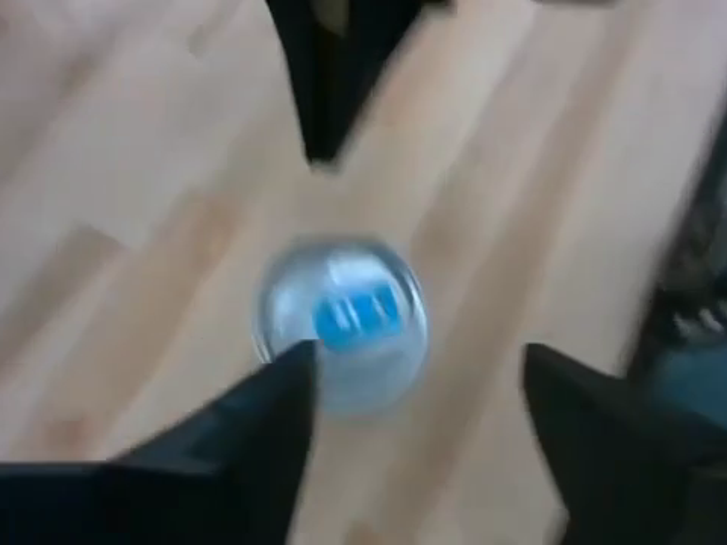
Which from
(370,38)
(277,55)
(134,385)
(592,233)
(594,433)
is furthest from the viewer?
(277,55)

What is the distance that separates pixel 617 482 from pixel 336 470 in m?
0.212

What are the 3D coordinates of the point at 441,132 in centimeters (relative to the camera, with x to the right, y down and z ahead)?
(5.0, -8.9, 31.1)

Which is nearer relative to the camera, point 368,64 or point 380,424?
point 368,64

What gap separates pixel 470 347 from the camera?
279 millimetres

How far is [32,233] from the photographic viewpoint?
0.289 metres

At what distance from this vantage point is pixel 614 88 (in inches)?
12.73

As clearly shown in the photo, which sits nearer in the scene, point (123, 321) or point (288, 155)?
point (123, 321)

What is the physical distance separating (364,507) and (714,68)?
365 millimetres

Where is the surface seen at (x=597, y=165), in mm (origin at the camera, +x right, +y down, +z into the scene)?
(149, -68, 308)

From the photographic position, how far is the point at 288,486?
83mm

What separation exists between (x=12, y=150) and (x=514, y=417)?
0.336m

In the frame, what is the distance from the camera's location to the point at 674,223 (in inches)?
11.78

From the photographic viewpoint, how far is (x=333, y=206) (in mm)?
297

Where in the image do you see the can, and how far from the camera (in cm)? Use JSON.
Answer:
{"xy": [344, 324], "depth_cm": 14.5}

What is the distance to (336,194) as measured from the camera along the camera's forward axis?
0.981ft

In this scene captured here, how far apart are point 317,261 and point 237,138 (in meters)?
0.186

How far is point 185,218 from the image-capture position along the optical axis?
29.4 centimetres
